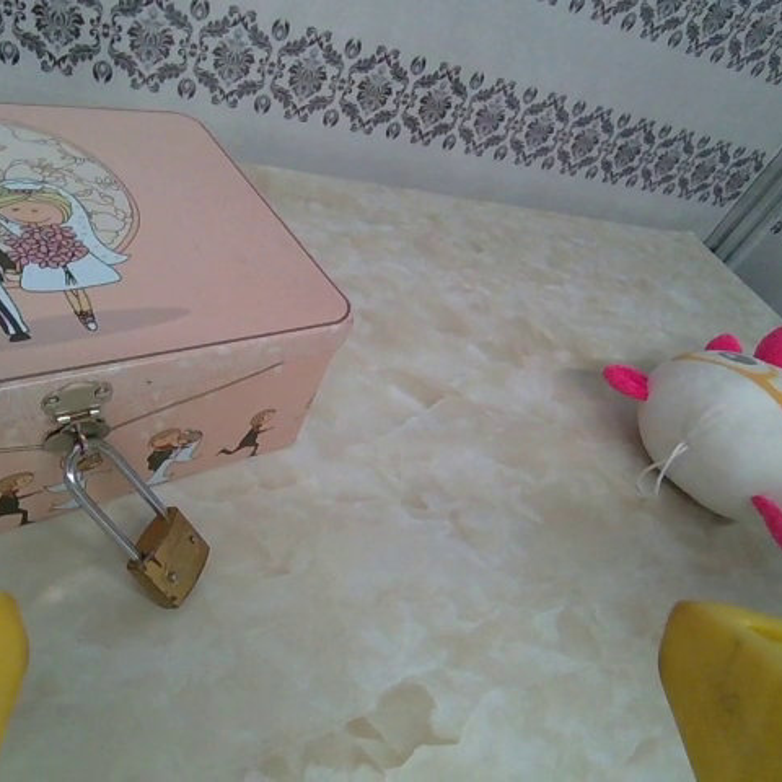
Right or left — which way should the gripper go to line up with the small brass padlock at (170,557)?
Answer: left
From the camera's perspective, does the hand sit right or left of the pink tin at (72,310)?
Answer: right
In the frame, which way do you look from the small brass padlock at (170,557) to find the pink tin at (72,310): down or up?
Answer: up
